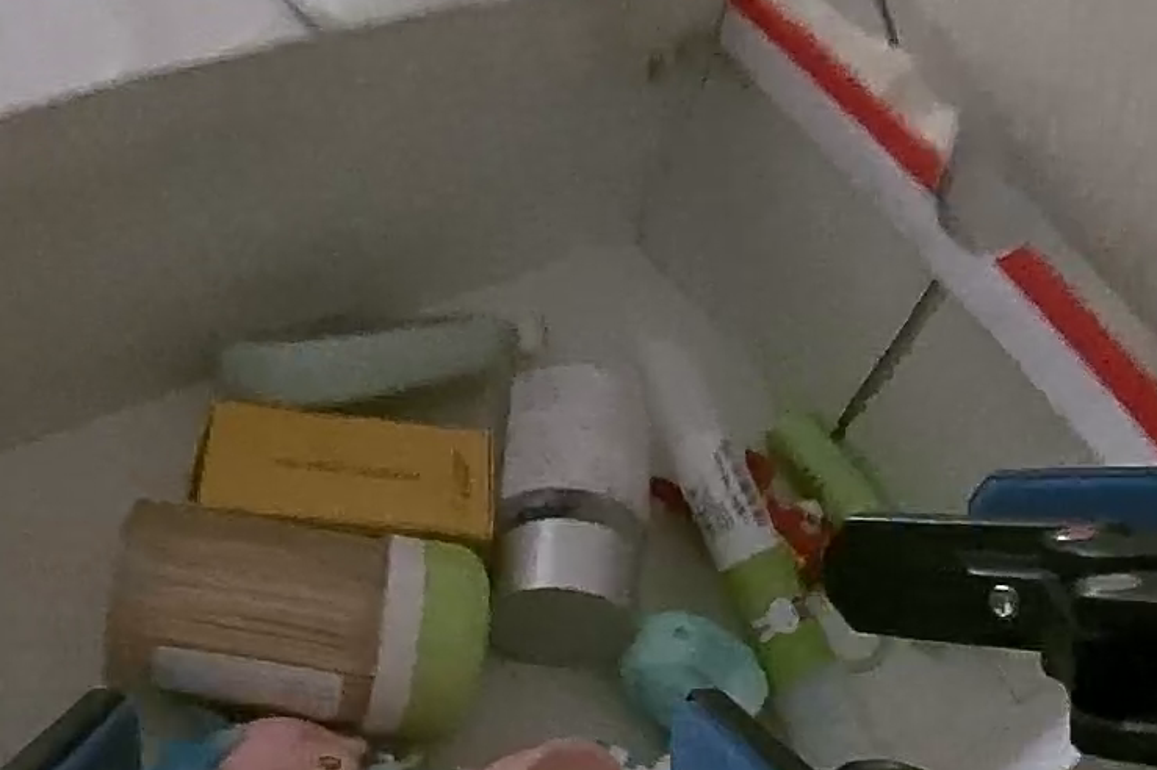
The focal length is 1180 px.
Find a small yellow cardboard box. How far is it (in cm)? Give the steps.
Location: (345, 471)
Opposite edges: (201, 455), (494, 489)
Apparent size = sqrt((494 - 201)**2 + (489 - 455)**2) = 295 px
Real size ~ 6.7 cm
Distance from the camera = focal length * real size / apparent size = 1180 * 6.7 / 295 = 26.8 cm
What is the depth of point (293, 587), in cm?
23.7
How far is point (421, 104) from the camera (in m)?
0.277
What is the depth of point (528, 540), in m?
0.259
